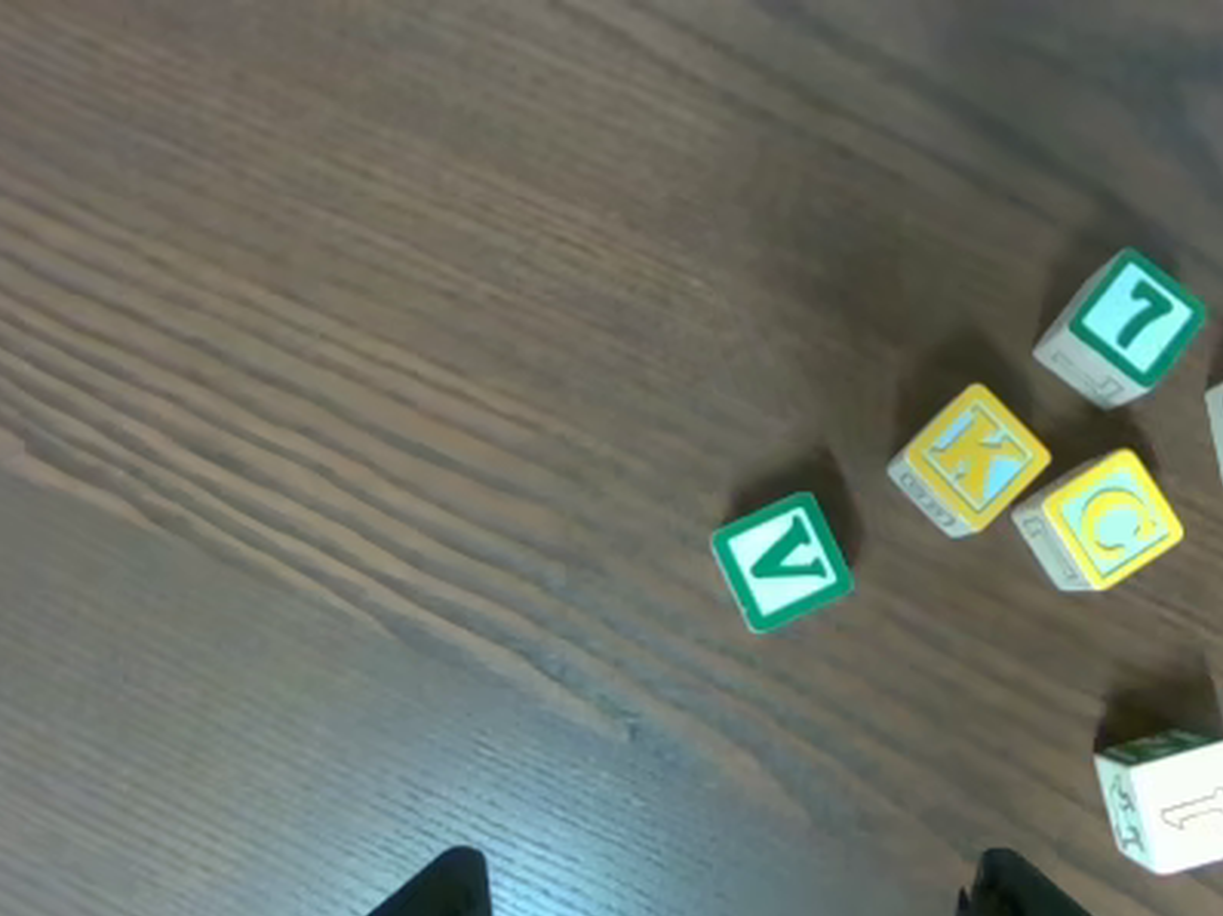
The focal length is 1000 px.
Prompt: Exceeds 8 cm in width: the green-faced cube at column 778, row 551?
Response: nope

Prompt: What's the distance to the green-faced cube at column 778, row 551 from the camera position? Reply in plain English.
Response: The green-faced cube at column 778, row 551 appears at a camera distance of 27 cm.

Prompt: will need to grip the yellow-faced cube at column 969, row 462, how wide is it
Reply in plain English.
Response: The span of the yellow-faced cube at column 969, row 462 from edge to edge is 3 cm.

